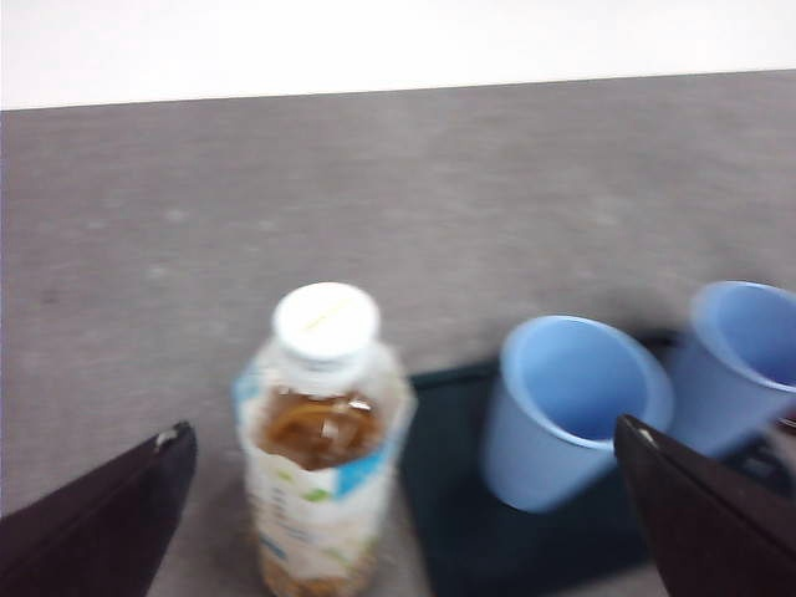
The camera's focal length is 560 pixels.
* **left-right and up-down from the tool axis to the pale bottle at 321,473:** left by 31 millimeters, down by 53 millimeters
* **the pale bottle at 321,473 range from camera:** 194 millimeters
